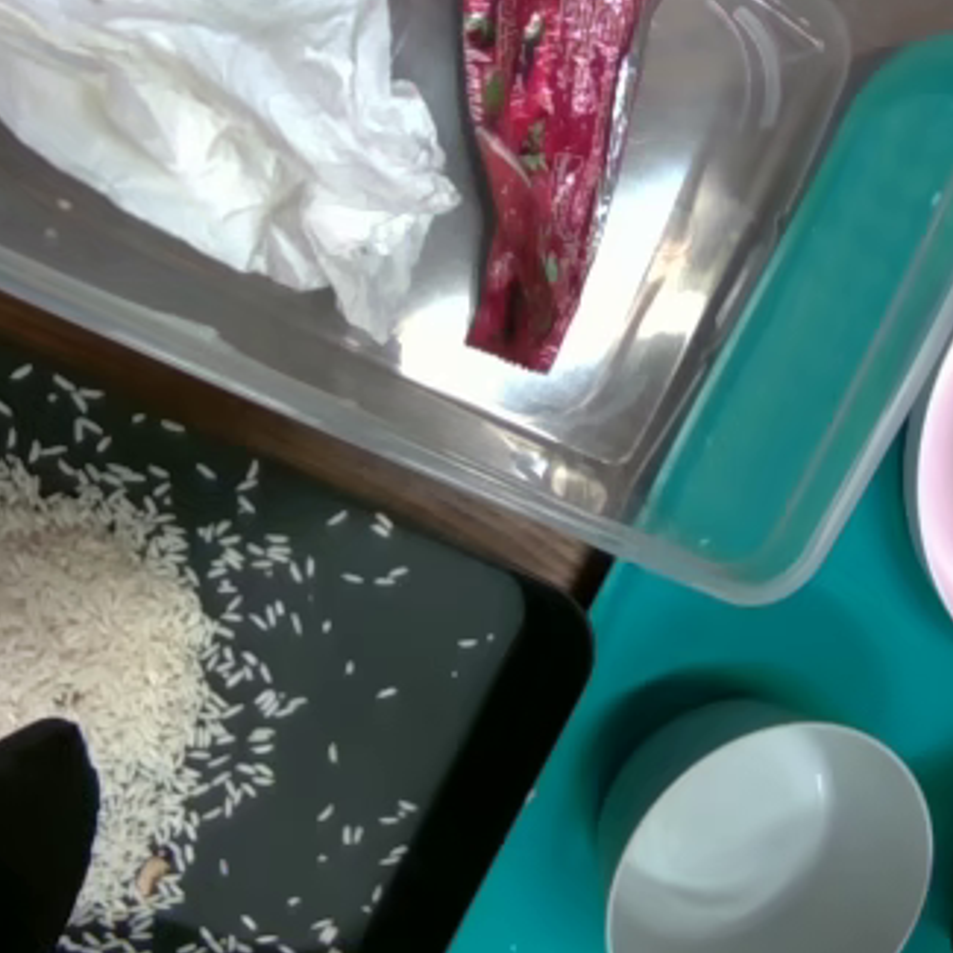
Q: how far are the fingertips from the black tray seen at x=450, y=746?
~242 millimeters.
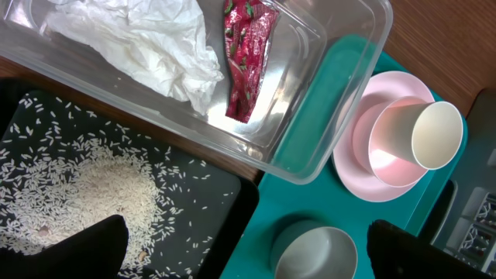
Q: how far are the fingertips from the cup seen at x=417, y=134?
~280 millimeters.
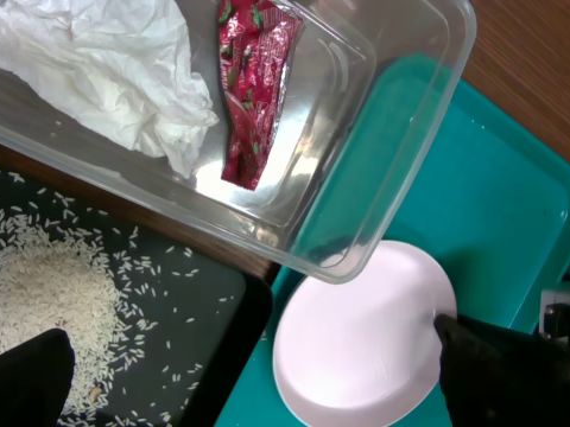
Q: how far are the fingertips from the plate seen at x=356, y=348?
~301 millimeters.
